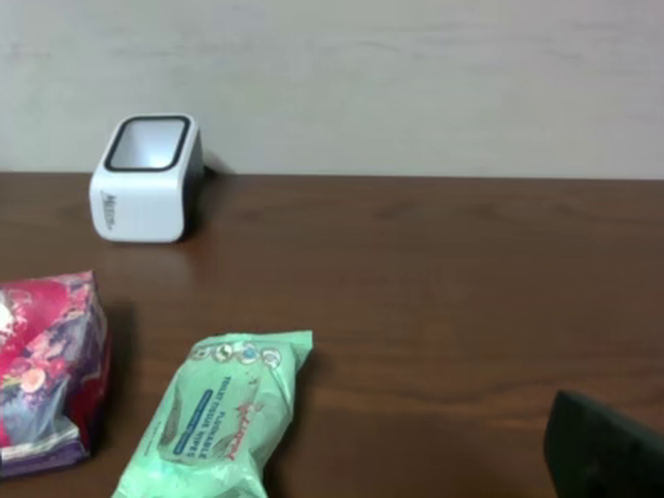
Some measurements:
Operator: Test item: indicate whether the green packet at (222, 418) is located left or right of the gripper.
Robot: left
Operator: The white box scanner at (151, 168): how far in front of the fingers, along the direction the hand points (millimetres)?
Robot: roughly 397 mm
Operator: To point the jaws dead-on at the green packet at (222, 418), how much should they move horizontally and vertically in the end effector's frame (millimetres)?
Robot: left by 20 mm, then down by 124 mm
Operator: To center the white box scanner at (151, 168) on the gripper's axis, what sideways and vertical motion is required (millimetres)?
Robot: left by 99 mm, then down by 63 mm
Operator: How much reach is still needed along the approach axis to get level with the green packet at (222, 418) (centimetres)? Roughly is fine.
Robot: roughly 15 cm
